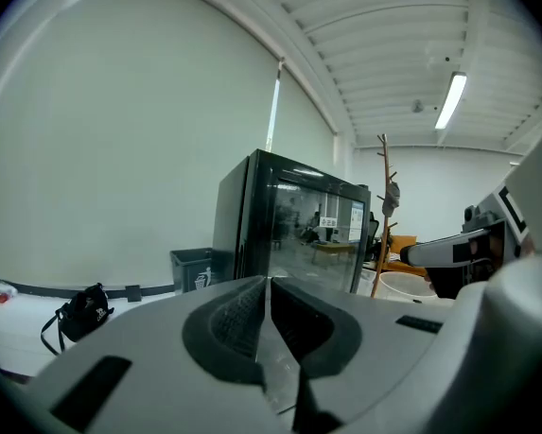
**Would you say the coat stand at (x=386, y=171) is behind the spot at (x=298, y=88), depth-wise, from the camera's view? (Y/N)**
N

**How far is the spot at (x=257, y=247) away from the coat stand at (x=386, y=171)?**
Best guess: 126.4 centimetres.

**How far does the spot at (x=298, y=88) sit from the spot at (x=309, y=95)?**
Estimated: 24.8 centimetres.

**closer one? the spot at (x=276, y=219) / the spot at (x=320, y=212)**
Pretty sure it's the spot at (x=276, y=219).

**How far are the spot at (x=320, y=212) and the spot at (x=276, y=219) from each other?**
Roughly 10.4 centimetres in a straight line.

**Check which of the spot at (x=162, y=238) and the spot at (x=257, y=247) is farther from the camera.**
The spot at (x=162, y=238), it's more distant.

